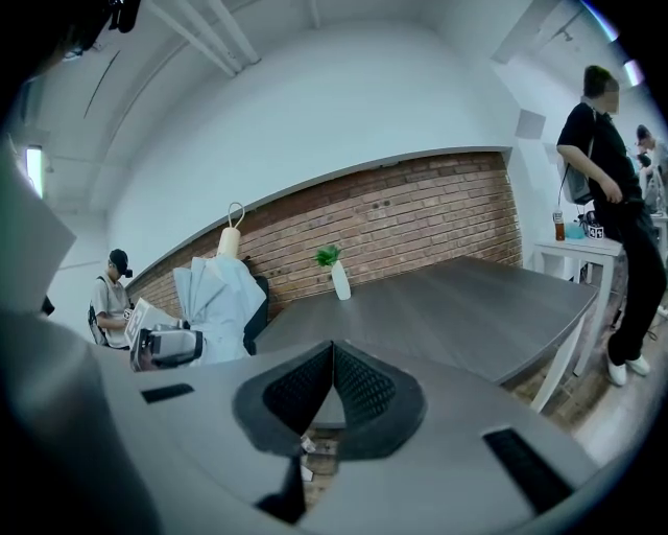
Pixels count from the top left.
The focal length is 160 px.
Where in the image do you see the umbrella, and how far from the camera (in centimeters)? column 214, row 304, 13.8 centimeters
